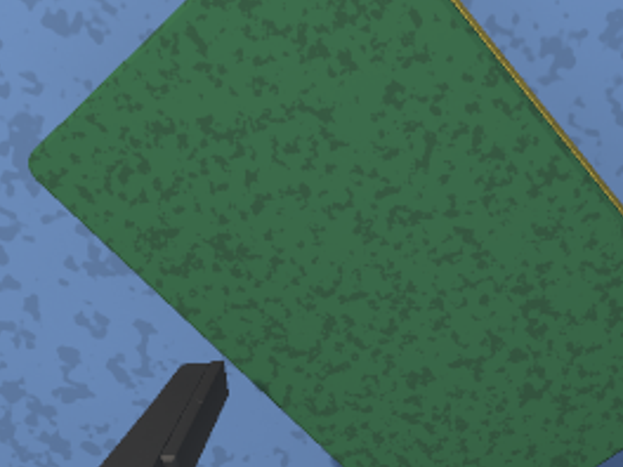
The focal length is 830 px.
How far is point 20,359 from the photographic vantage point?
0.189 metres

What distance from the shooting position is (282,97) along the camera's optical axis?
0.134 m

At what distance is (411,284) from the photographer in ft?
0.464

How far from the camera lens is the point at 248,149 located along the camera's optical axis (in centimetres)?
13.8

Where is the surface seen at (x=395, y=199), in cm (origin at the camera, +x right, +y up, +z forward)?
(1.4, 0.6, 13.7)

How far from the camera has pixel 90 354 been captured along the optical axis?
0.610 feet

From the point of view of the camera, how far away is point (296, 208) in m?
0.140

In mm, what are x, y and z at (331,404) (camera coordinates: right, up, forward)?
(4, -31, 152)

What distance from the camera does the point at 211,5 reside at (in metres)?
0.131

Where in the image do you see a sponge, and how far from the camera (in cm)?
(383, 225), 13.8 cm

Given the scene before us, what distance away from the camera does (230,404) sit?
185mm
